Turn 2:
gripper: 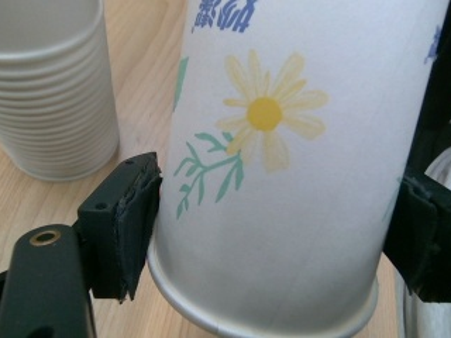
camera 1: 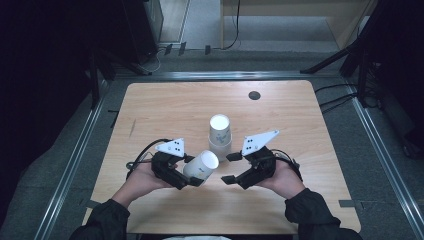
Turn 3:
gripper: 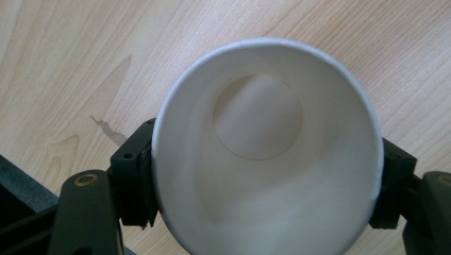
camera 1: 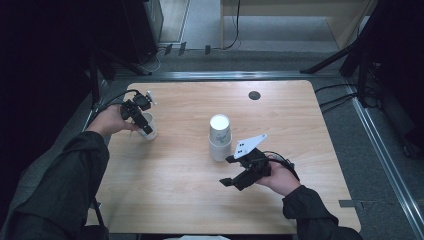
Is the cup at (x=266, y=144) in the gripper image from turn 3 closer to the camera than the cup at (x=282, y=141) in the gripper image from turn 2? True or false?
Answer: false
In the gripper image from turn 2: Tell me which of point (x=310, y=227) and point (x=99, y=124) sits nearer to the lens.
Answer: point (x=310, y=227)
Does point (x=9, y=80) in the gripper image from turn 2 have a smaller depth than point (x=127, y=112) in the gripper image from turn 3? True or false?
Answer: true
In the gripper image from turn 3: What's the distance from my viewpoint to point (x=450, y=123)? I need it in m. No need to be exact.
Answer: 0.15 m
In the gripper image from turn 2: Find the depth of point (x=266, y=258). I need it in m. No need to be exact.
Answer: 0.06 m
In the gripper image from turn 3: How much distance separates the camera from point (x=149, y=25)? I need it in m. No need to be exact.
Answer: 0.15 m
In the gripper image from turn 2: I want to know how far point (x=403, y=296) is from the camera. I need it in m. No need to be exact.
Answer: 0.21 m
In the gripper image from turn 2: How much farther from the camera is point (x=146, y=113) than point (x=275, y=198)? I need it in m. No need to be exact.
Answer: 0.19 m
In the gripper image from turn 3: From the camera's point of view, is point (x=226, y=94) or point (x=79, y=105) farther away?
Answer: point (x=79, y=105)
